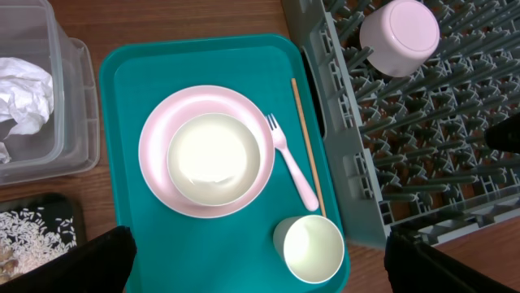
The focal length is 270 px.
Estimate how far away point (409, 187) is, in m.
0.41
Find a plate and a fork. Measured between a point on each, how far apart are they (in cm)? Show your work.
Plate: pixel (201, 100), depth ≈ 38.8 cm
Fork: pixel (305, 191), depth ≈ 39.8 cm
Gap across the image ≈ 20.6 cm
Depth gap = 39.8 − 38.8 = 1.0 cm
Distance = √(gap across the image² + depth gap²) = √(20.6² + 1.0²) = 20.6 cm
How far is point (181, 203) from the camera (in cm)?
35.8
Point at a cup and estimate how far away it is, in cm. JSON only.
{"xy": [309, 244], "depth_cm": 36.3}
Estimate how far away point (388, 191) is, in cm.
43.2
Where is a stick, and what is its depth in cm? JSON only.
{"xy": [293, 80], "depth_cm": 43.1}
